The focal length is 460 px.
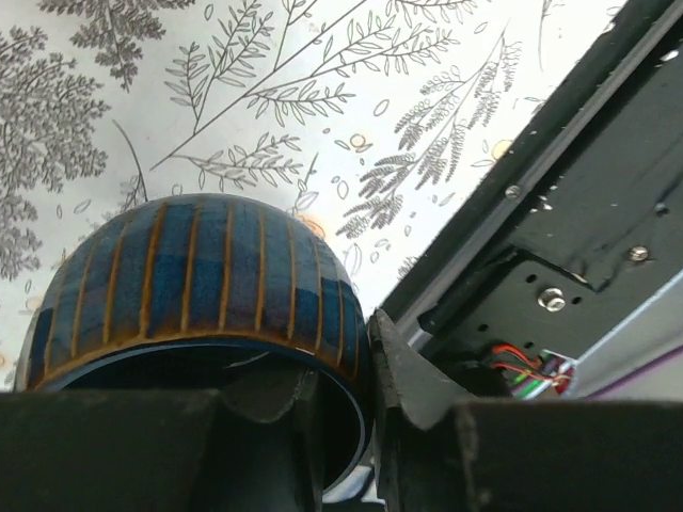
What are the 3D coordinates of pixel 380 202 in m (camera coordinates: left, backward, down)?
(-0.018, -0.213, -0.025)

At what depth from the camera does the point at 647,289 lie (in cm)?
27.2

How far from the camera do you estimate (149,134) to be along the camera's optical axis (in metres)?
0.180

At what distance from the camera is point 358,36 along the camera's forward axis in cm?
16.9

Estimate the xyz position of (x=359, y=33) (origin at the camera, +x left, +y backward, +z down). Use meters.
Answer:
(-0.007, -0.168, -0.082)

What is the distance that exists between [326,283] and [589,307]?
22.8cm

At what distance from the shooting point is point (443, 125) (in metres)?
0.195

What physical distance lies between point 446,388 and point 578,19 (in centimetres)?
16.7

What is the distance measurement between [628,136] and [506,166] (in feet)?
0.193

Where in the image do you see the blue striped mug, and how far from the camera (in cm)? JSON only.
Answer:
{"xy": [201, 272], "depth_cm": 9.4}

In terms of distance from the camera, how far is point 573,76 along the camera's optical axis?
190 mm

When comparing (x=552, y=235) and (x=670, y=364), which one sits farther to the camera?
(x=670, y=364)

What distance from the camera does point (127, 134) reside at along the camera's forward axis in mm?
178

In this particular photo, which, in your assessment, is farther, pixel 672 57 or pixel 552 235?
pixel 552 235

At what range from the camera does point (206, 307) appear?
90 mm

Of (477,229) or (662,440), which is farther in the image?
(477,229)

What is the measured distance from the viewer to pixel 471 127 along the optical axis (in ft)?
0.646

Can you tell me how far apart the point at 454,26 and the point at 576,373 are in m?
0.258
